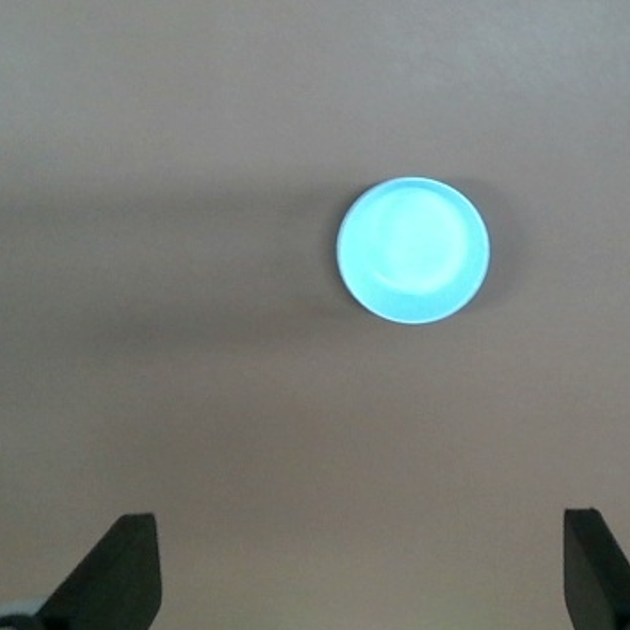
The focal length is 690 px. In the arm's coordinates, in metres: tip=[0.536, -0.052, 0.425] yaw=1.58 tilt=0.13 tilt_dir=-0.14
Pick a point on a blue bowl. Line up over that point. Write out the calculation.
Blue bowl: at (412, 247)
Spot straight below the gripper: (398, 221)
Gap right in the image ≈ 0.012 m
Gap up in the image ≈ -0.023 m
Image right, in the arm's axes = (cos(yaw), sin(yaw)) = (cos(1.58), sin(1.58)) = (-0.009, 1.000)
Image up, in the arm's axes = (-sin(yaw), cos(yaw)) = (-1.000, -0.009)
Move = gap right · image right + gap up · image up = 0.012 · (-0.009, 1.000) + (-0.023) · (-1.000, -0.009) = (0.023, 0.012) m
Target = tip + move = (0.536, -0.052) + (0.023, 0.012) = (0.559, -0.040) m
Length of the move = √(0.023² + 0.012²) = 0.026 m
Lined up already (within 0.02 m)? 0.026 ≥ 0.02, so no
